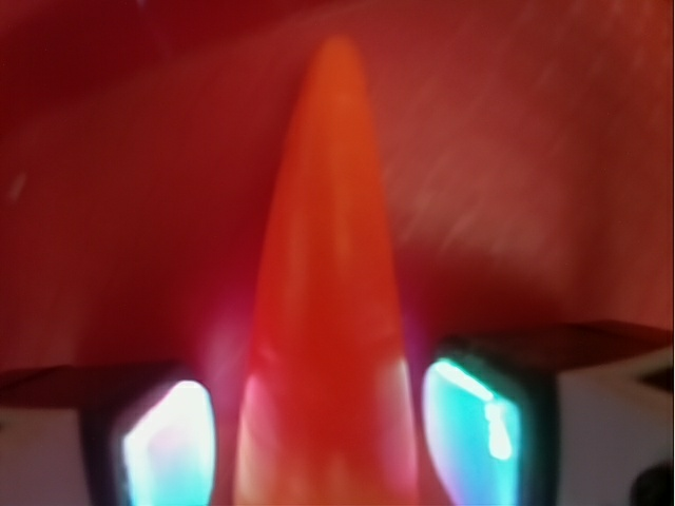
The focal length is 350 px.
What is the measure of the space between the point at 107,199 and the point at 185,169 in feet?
0.062

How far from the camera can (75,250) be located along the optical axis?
75 millimetres

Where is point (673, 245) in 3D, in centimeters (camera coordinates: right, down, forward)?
(8.2, -0.3, 7.2)

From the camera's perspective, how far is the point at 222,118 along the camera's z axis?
0.070 metres

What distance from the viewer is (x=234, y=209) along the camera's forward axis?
73 mm

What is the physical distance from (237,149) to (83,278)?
0.045 metres

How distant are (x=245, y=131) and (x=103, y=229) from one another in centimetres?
3.8

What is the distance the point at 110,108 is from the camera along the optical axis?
0.231ft

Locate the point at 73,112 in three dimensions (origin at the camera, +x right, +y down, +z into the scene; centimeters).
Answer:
(-5.3, -3.1, 7.1)

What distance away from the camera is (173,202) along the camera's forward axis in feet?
0.239

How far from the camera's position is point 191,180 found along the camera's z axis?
0.237ft

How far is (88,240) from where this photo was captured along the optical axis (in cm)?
7.4

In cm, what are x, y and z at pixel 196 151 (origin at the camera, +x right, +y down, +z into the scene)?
(-2.6, -2.2, 7.1)

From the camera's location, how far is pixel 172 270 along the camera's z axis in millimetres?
75

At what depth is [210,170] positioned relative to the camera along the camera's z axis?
72 mm
